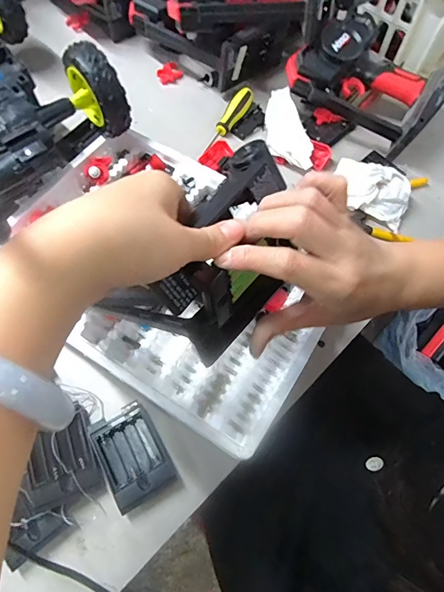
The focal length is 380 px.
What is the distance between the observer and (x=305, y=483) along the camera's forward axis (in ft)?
1.34

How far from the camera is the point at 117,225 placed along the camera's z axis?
17.1 cm

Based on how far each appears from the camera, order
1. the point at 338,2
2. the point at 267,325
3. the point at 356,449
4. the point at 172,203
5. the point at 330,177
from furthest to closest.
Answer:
the point at 338,2
the point at 356,449
the point at 267,325
the point at 330,177
the point at 172,203

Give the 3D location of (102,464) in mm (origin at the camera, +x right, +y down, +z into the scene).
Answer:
(-109, 153, 345)

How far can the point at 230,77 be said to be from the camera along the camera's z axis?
0.54m

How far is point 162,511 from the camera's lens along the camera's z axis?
33.8cm

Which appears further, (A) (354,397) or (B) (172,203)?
(A) (354,397)

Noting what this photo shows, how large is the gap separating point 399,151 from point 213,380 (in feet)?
1.29

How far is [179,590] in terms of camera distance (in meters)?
0.89

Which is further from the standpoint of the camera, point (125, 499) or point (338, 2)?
point (338, 2)

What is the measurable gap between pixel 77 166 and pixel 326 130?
1.090 feet

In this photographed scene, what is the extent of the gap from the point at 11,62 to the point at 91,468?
0.48m

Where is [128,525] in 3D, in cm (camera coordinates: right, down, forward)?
(-8.2, 20.1, 33.2)

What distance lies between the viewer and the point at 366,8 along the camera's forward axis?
22.92 inches

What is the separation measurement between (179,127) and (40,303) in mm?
505

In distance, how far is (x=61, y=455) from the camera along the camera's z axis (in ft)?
1.12

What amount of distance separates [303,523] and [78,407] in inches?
10.21

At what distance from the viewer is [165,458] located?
34.7 cm

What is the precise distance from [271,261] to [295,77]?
373mm

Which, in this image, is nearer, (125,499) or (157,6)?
(125,499)

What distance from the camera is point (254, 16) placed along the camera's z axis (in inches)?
18.55

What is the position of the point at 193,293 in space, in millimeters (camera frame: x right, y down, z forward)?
(-18, -2, 240)

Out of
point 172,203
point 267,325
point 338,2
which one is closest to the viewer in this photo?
point 172,203
